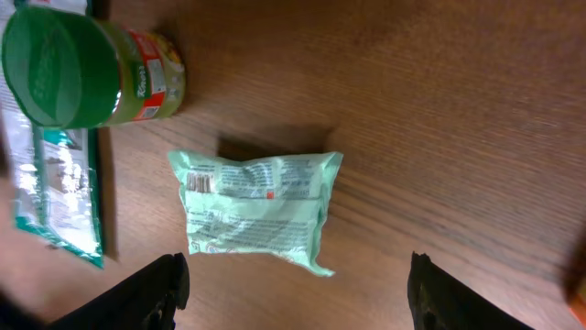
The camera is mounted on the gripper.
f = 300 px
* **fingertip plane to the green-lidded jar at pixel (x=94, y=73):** 0.093 metres
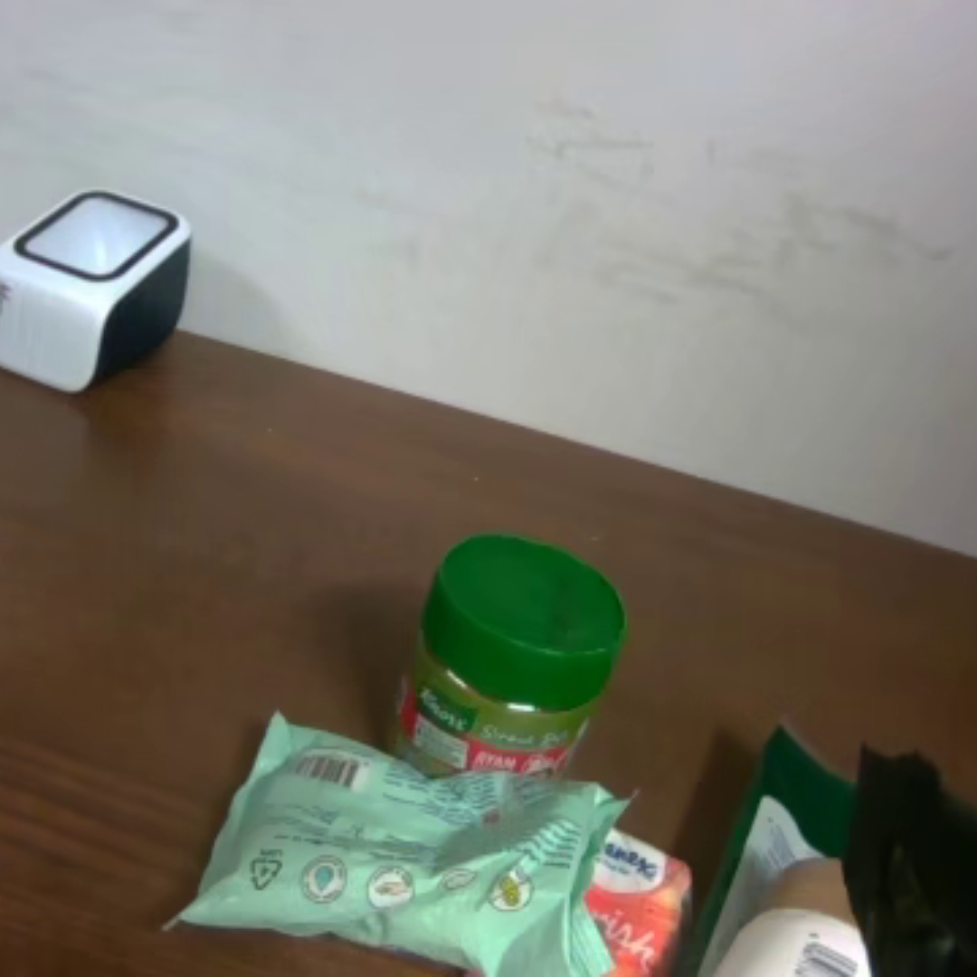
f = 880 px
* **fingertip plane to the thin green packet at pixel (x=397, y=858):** 0.107 metres
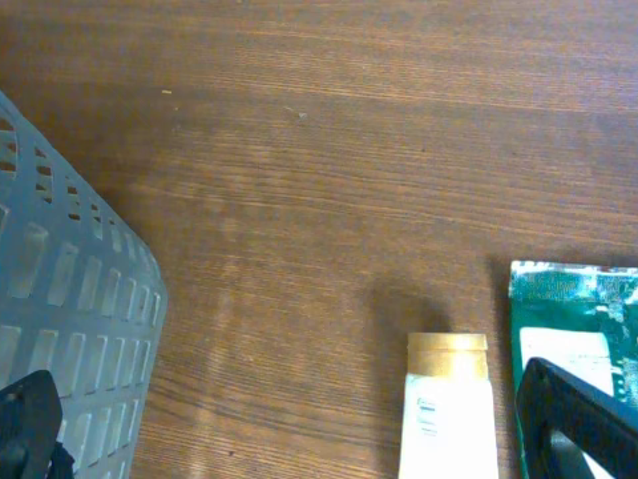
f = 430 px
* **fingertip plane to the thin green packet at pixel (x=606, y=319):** 0.158 metres
